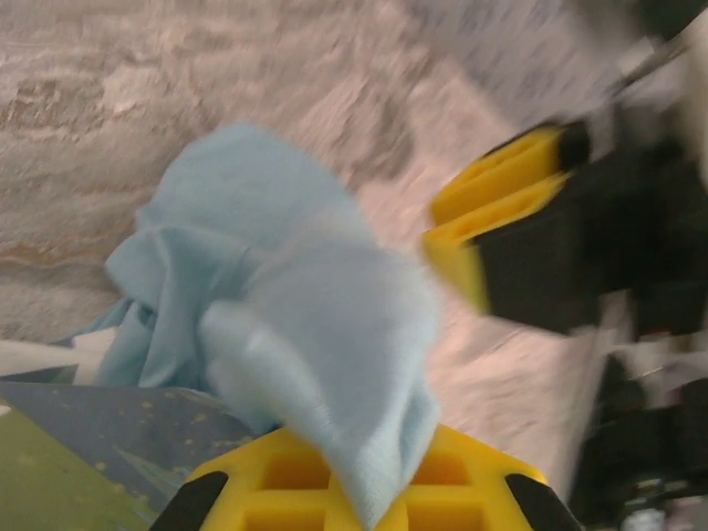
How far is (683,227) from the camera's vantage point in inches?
4.89

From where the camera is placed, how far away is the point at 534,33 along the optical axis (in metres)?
0.523

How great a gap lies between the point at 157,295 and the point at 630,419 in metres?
0.420

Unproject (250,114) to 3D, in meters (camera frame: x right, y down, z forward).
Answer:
(-0.089, -0.125, 0.356)

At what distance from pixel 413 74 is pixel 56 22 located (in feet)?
1.085

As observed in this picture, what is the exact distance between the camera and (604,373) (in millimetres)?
465

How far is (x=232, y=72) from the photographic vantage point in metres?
0.362

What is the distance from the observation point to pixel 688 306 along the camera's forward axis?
13.2 centimetres

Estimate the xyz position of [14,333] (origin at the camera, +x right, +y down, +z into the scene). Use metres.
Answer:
(-0.185, 0.036, 0.230)

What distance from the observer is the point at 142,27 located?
334 millimetres

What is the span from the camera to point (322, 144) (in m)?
0.383

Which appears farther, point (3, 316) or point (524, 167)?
point (3, 316)

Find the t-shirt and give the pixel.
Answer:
(288, 322)

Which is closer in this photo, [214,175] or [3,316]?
[3,316]

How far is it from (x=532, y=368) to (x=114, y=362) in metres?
0.354

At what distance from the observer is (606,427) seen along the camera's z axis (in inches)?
16.41

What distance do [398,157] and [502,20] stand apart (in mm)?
266

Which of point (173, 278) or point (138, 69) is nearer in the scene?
point (173, 278)
